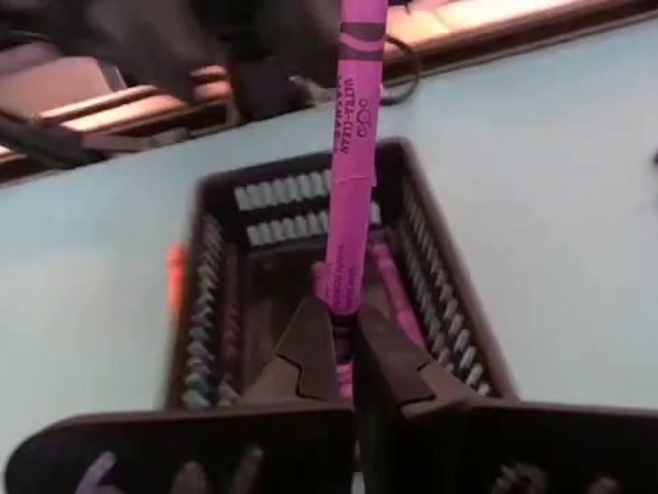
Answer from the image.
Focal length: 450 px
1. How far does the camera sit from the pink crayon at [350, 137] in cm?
8.0
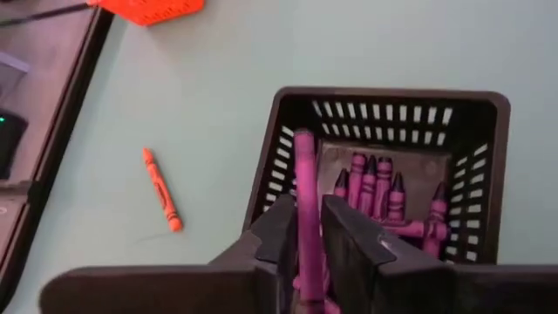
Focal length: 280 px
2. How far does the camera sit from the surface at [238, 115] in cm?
26.0
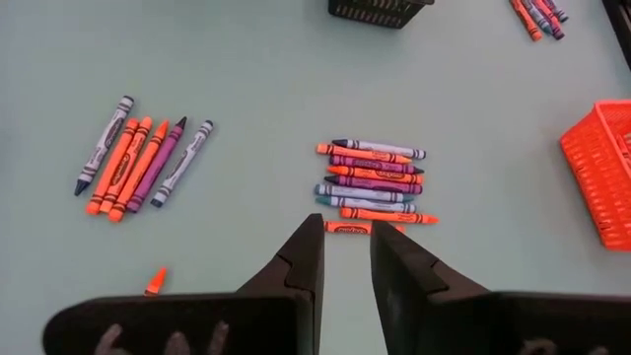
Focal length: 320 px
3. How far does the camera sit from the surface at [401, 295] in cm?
7.6
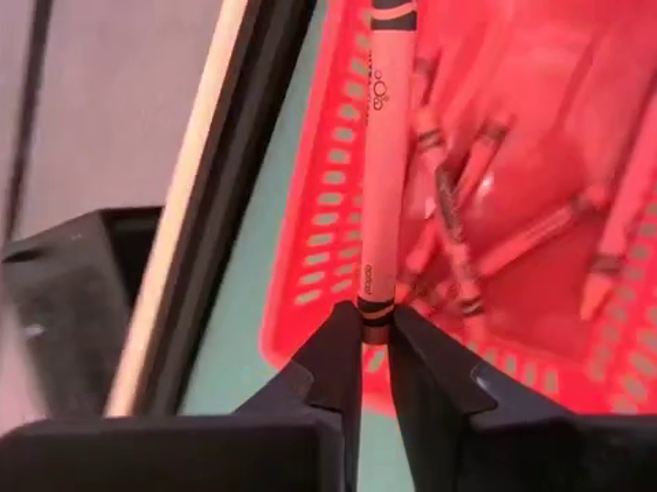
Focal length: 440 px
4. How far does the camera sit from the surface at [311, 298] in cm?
16.9
